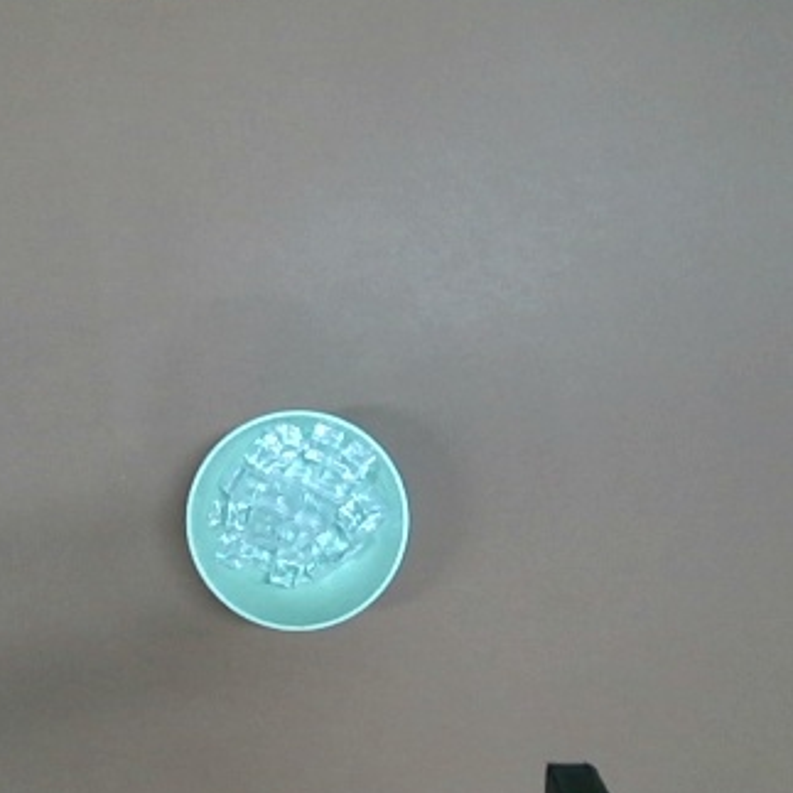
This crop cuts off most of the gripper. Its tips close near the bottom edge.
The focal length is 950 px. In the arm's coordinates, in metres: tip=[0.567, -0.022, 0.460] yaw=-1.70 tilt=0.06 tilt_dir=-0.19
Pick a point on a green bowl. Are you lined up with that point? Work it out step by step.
Green bowl: at (320, 605)
Spot straight below the gripper: (304, 491)
Offset right in the picture ≈ 0.009 m
Offset up in the picture ≈ -0.070 m
Picture right, in the arm's axes = (cos(yaw), sin(yaw)) = (cos(-1.70), sin(-1.70)) = (-0.129, -0.992)
Picture up, in the arm's axes = (-sin(yaw), cos(yaw)) = (0.992, -0.129)
Move = offset right × picture right + offset up × picture up = 0.009 × (-0.129, -0.992) + (-0.070) × (0.992, -0.129) = (-0.071, 0.000) m
New position = tip + move = (0.567, -0.022) + (-0.071, 0.000) = (0.496, -0.022) m
Length of the move = √((-0.071)² + 0.000²) = 0.071 m
Lined up (within 0.02 m)? 0.071 ≥ 0.02, so no
